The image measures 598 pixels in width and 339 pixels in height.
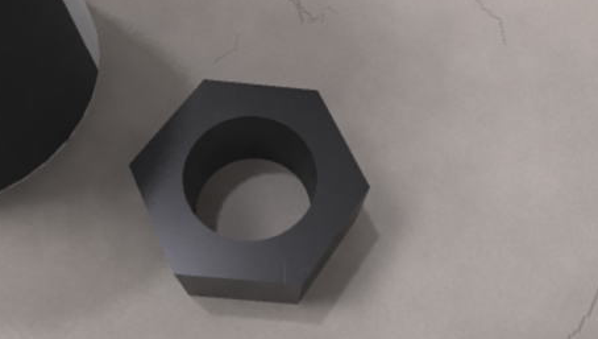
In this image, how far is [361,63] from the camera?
14.5cm

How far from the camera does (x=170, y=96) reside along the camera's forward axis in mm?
139

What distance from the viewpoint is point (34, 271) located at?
12.3cm

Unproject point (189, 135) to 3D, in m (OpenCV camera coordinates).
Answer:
(-0.021, -0.006, 0.113)

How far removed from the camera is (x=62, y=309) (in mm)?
120

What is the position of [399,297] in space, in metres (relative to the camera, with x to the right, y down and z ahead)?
(0.021, 0.027, 0.124)

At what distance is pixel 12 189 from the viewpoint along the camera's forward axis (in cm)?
12.9

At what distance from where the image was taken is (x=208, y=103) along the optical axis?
4.57 inches

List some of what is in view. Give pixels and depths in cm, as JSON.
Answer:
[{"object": "nut", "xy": [224, 140], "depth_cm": 12.2}]

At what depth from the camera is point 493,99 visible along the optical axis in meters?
0.14

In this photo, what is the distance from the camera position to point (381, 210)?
0.13 metres
